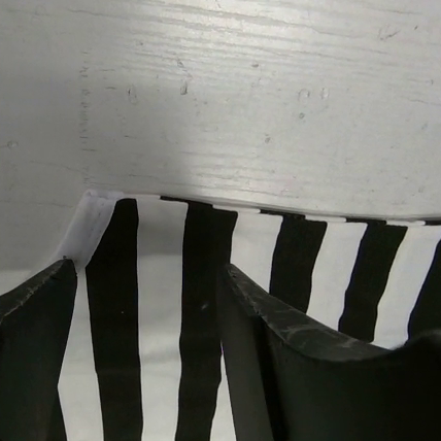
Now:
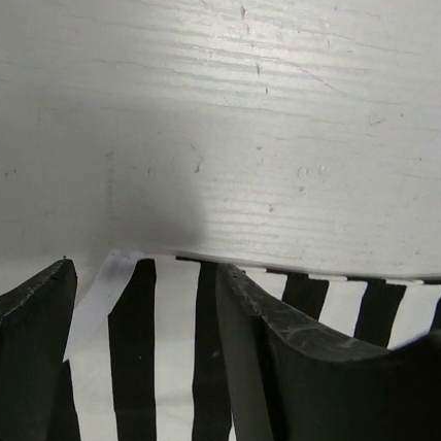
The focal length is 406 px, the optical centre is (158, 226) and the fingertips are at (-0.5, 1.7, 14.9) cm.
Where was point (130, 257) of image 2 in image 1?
[108, 197]
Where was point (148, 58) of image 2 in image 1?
out of view
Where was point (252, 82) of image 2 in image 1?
out of view
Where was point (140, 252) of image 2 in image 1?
[120, 192]
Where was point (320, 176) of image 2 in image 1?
[323, 101]
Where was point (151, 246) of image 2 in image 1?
[133, 183]
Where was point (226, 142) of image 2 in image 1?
[217, 58]
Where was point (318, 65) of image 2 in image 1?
out of view
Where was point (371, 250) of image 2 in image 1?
[373, 188]
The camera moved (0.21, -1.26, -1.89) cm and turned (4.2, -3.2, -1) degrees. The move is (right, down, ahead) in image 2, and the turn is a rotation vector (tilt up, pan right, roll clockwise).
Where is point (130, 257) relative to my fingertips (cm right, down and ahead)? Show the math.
Match in image 1: (108, 197)
Lens distortion: small
With the camera's turn undone = (108, 197) rotated by (-4.2, 3.2, 1) degrees = (131, 226)
Shift in y = 226 − 257 = -31 px
Pixels from centre = 226 − 226 = 0 px
Depth = (focal length × move down − pixels from centre × move ahead) / shift = (406 × (-1.26) − 0 × (-1.89)) / (-31) = (-511.56 − 0) / (-31) = -511.56 / (-31) = 16.5 cm
Right of the camera = (x − centre x) × depth / focal length = (130 − 158) × 16.5 / 406 = -1.1 cm
Down from the camera = (y − centre y) × depth / focal length = (257 − 226) × 16.5 / 406 = 1.3 cm
From the fingertips = (right, down, depth) − fingertips = (-1.1, 1.3, 16.5) − (-0.5, 1.7, 14.9) = (-0.6, -0.4, 1.6) cm
Is that point where the fingertips would close? maybe
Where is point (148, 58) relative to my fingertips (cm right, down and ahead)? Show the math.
Match in image 1: out of view, so can't triangulate
Depth ≈ 13.4 cm
Right of the camera = (x − centre x) × depth / focal length = (148 − 158) × 13.4 / 406 = -0.3 cm
Down from the camera = (y − centre y) × depth / focal length = (58 − 226) × 13.4 / 406 = -5.5 cm
From the fingertips = (right, down, depth) − fingertips = (-0.3, -5.5, 13.4) − (-0.5, 1.7, 14.9) = (0.2, -7.2, -1.5) cm
Is that point where the fingertips would close? no
